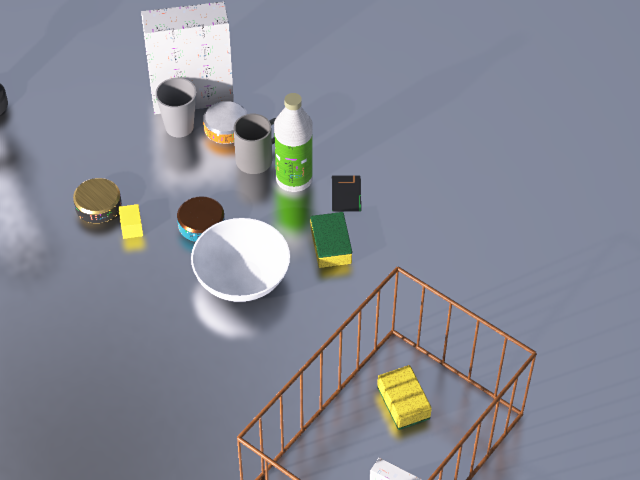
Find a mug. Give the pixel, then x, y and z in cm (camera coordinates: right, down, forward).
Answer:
(253, 143), at (-12.1, -17.6, 266.2)

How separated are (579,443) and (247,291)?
2.055 feet

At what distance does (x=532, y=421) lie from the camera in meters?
2.411

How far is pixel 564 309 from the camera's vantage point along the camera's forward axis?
100.29 inches

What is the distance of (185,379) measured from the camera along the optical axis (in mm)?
2457

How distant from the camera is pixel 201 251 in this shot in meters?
2.573

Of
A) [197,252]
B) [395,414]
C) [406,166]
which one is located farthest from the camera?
[406,166]

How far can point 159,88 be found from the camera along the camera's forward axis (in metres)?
2.737

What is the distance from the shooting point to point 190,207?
2.637 m

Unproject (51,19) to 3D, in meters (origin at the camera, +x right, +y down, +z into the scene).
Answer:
(-0.547, -0.449, 2.977)

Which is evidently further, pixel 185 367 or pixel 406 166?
pixel 406 166

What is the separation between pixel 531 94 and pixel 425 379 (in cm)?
69.5

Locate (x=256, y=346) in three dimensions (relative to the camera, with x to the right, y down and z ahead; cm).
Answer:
(-10.8, 18.2, 249.8)

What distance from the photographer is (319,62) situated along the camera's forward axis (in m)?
2.907

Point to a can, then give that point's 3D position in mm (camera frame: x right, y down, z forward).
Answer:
(198, 216), at (-218, -42, 2625)

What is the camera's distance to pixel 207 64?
2738 mm

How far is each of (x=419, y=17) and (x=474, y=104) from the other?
0.849ft

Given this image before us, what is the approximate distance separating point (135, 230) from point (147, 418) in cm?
38.0

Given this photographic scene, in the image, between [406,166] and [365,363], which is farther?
[406,166]
